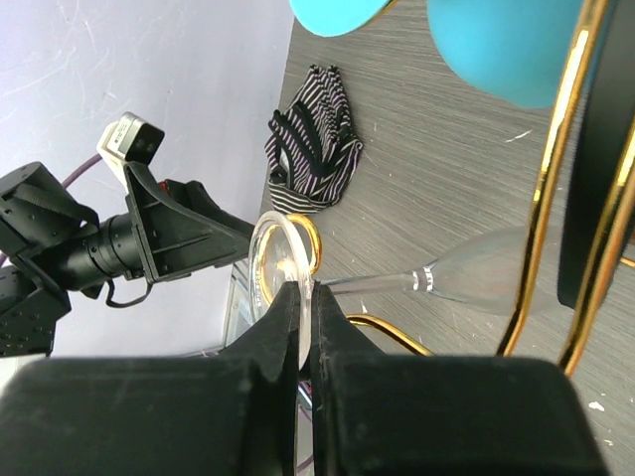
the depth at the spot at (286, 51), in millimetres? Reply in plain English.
The spot at (286, 51) sits about 686 mm away.
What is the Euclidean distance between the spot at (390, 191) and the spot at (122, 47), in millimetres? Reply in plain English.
Straight line: 443 mm.
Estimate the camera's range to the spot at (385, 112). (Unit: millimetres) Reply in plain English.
Roughly 486 mm from the viewpoint.
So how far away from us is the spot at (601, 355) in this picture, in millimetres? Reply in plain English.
It's roughly 318 mm from the lens.
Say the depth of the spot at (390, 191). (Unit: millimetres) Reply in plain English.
490 mm or so.
